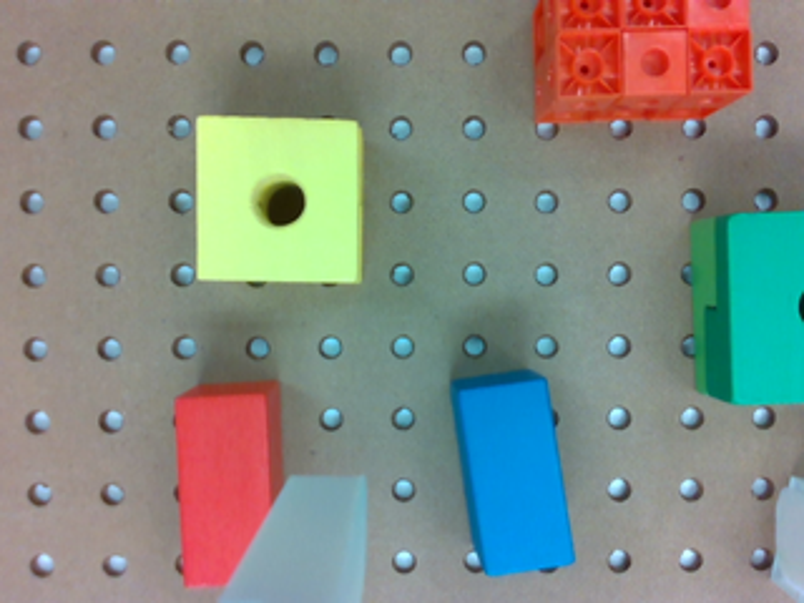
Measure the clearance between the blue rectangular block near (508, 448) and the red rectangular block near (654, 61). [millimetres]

88 mm

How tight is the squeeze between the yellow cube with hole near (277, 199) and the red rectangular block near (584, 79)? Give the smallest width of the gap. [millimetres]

59 mm

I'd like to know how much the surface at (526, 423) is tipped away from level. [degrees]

2 deg

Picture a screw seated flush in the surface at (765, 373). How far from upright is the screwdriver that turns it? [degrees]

0 deg

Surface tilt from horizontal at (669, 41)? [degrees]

4 deg

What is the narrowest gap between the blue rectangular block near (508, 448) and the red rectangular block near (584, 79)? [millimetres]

82 mm

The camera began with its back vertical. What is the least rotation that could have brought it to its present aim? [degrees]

88 deg

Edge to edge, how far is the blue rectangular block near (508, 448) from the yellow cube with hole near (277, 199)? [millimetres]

45 mm

